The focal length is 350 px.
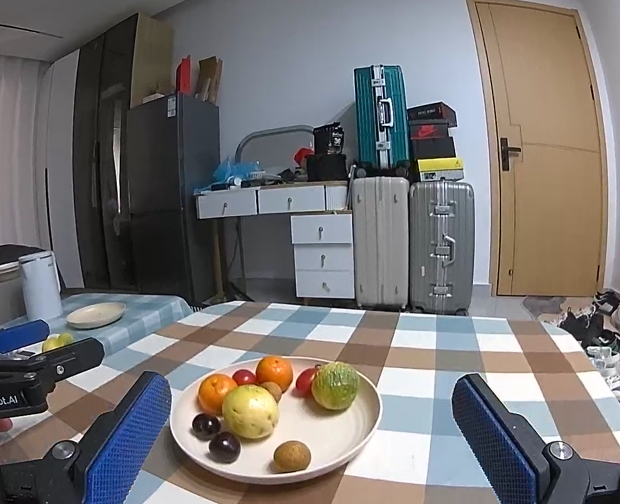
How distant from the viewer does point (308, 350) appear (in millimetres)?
482

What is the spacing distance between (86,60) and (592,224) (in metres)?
4.46

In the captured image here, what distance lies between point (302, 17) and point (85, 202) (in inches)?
94.08

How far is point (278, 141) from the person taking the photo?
2.41 m

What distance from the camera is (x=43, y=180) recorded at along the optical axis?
266.9 cm

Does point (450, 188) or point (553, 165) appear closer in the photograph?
point (450, 188)

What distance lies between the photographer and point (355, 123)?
2291 millimetres

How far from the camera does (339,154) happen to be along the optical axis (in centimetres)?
193.1

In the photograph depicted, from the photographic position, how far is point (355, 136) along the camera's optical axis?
2.14 m

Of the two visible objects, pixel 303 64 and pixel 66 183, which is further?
pixel 66 183

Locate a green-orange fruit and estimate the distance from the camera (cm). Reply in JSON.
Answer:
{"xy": [336, 385], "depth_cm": 30.6}

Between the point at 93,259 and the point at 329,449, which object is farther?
the point at 93,259

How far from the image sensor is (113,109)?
2314 millimetres

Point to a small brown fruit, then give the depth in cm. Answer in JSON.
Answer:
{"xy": [292, 456], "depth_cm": 22.7}

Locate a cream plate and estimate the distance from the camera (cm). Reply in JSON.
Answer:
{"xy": [352, 433], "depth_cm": 28.1}

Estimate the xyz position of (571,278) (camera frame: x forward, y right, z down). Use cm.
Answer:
(200.5, 194.6, 14.7)

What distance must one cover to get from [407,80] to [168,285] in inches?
87.52

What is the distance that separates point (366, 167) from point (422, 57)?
1043mm

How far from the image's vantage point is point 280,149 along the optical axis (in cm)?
241.3

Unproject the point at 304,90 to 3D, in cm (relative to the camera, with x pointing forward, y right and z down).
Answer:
(234.4, -3.7, -119.5)

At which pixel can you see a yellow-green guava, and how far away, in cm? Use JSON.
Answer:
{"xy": [250, 411], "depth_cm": 26.3}
